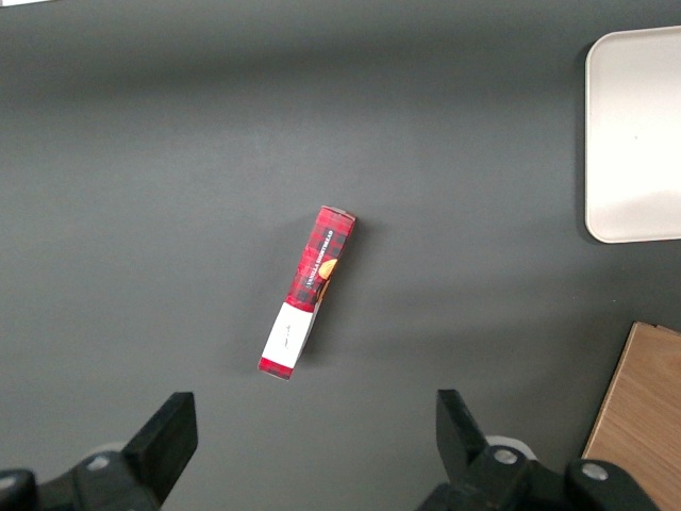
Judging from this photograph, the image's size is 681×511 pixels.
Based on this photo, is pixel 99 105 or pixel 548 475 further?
pixel 99 105

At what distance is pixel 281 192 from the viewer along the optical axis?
0.543 metres

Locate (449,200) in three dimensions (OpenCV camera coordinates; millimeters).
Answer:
(138, -78, 536)

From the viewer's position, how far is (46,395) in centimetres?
58.9

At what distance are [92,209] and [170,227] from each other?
0.361ft

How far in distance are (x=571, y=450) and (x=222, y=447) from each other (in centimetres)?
50.7

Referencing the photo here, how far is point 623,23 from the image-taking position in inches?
19.92

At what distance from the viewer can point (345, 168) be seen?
53.6 cm

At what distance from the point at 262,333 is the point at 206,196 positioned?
7.92 inches

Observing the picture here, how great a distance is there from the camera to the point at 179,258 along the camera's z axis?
0.558m

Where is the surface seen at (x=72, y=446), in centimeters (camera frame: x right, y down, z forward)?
(-40.1, 27.5, 60.9)

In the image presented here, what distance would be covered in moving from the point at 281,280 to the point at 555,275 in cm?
36.5

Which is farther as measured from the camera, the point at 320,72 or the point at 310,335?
the point at 310,335

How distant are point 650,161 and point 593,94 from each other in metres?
0.115

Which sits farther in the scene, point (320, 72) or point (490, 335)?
point (490, 335)

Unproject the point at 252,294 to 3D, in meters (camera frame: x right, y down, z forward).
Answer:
(-0.124, 0.045, 0.562)

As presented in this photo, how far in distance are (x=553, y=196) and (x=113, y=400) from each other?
26.35 inches

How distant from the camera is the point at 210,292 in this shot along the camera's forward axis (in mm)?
563

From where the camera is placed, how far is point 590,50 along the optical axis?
0.505 meters

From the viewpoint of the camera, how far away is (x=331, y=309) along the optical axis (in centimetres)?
56.3

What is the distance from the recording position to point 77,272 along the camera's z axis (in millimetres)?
564
